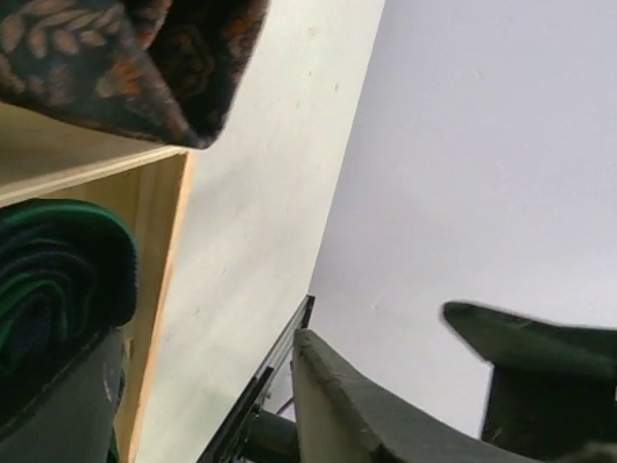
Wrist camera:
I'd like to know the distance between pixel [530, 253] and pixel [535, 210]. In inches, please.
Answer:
2.3 in
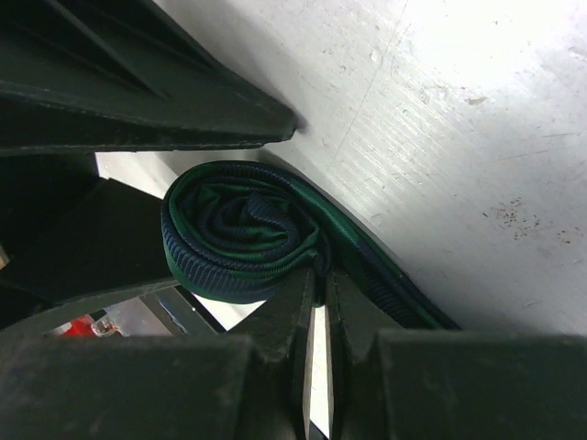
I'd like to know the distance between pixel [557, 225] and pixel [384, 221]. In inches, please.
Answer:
1.9 in
